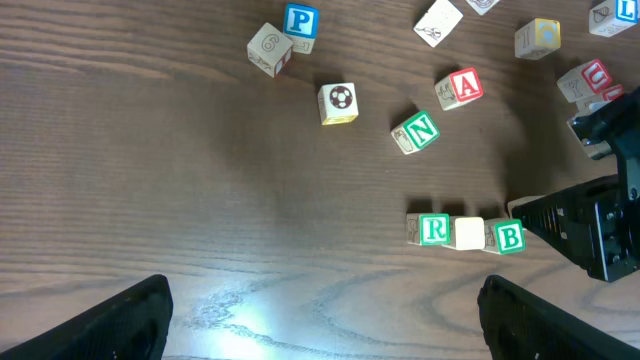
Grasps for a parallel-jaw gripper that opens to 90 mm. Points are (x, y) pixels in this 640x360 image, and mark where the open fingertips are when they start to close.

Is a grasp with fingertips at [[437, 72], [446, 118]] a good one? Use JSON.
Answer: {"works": true}

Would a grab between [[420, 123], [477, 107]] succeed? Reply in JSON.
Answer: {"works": false, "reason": "blocked"}

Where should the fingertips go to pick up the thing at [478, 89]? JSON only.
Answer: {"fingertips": [[440, 71], [465, 113]]}

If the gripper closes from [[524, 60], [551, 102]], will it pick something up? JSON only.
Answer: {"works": false, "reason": "finger_hits_object"}

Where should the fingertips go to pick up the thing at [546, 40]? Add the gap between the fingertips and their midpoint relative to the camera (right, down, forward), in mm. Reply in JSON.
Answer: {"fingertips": [[513, 24], [536, 69]], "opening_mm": 57, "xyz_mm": [226, -149, 359]}

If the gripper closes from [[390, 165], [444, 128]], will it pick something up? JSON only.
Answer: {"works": true}

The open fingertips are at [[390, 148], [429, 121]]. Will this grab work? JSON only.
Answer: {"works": true}

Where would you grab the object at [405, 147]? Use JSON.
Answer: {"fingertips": [[402, 113], [418, 157]]}

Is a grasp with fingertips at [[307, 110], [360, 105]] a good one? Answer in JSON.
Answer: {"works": true}

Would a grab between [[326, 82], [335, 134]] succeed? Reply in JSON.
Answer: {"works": true}

